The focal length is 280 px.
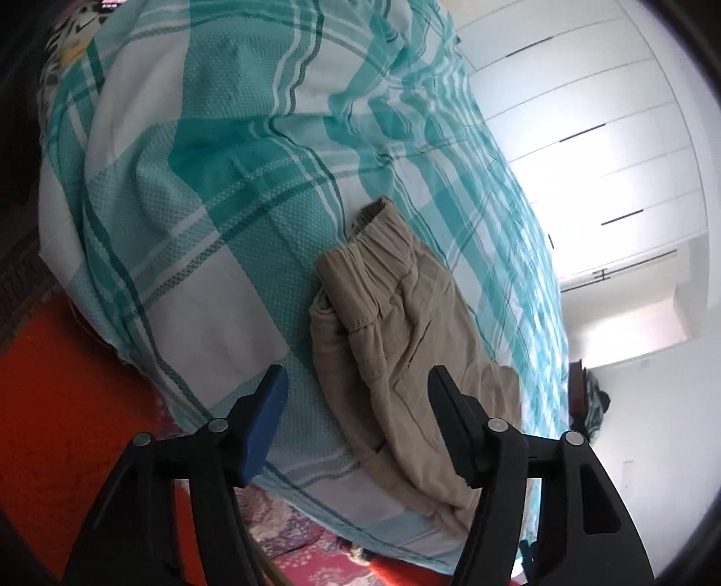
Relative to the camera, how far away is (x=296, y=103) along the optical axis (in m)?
0.17

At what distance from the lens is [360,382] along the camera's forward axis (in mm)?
162

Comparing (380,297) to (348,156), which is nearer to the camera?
(380,297)

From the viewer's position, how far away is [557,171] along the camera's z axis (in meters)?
1.63

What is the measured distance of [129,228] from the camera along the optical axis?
11.2cm

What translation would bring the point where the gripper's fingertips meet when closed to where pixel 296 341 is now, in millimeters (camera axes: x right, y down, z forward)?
(-36, -9, 31)

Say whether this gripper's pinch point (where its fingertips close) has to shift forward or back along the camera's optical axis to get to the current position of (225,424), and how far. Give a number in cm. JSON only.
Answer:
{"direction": "back", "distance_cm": 6.1}

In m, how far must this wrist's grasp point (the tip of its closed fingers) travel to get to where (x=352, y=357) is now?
0.03

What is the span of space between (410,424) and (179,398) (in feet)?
0.52

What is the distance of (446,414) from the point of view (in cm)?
8.7

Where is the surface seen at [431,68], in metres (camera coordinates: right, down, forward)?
(0.164, -0.503, 0.438)

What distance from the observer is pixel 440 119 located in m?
0.58

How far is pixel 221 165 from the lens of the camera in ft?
0.45

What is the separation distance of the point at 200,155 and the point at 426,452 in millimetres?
261

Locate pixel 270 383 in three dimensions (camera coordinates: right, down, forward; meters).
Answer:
(-0.031, 0.031, 0.095)

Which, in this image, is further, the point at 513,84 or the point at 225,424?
the point at 513,84

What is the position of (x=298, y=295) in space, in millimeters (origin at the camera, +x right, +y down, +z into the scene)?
(-34, -2, 161)

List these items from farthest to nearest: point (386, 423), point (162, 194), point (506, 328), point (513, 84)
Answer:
1. point (513, 84)
2. point (506, 328)
3. point (386, 423)
4. point (162, 194)

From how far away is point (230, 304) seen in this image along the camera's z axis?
14.8 cm

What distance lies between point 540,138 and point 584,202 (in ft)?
2.12

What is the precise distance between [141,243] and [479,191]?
2.239ft

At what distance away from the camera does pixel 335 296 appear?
0.15 metres

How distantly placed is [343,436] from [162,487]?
0.13m

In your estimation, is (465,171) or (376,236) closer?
(376,236)

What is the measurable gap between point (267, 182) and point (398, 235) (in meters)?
0.12

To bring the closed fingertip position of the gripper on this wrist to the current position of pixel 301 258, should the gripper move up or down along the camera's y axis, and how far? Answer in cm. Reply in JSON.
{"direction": "up", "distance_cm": 5.8}

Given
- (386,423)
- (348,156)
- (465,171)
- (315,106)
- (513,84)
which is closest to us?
(386,423)
